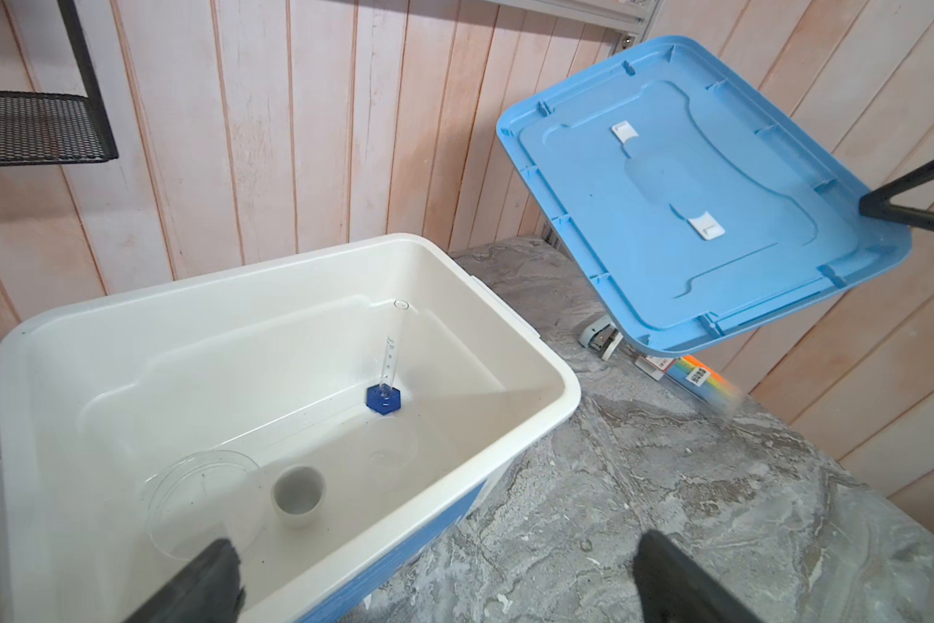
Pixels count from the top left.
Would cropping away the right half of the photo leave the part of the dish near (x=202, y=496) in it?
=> yes
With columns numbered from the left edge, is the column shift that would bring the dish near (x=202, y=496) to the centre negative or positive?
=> positive
